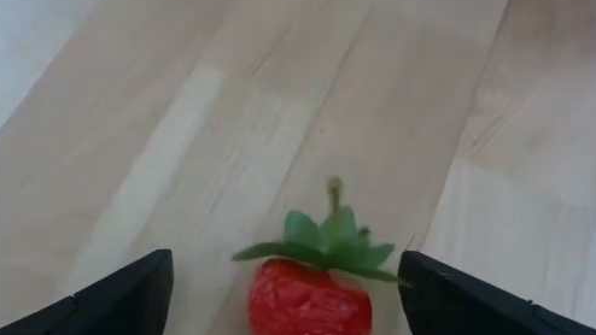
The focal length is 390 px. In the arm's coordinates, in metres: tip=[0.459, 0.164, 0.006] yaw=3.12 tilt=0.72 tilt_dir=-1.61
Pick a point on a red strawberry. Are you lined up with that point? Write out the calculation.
Red strawberry: pixel (309, 319)
Where the gripper would land, going straight down: (282, 270)
Error right in the picture ≈ 0.005 m
Error up in the picture ≈ -0.015 m
Picture right, in the arm's axes = (cos(yaw), sin(yaw)) = (cos(3.12), sin(3.12)) = (-1.000, 0.022)
Picture up, in the arm's axes = (-sin(yaw), cos(yaw)) = (-0.022, -1.000)
Move = error right · picture right + error up · picture up = 0.005 · (-1.000, 0.022) + (-0.015) · (-0.022, -1.000) = (-0.005, 0.015) m
New position = tip + move = (0.459, 0.164) + (-0.005, 0.015) = (0.454, 0.179) m
Distance to move = √((-0.005)² + 0.015²) = 0.016 m
Lined up (within 0.02 m)? 0.016 < 0.02, so yes
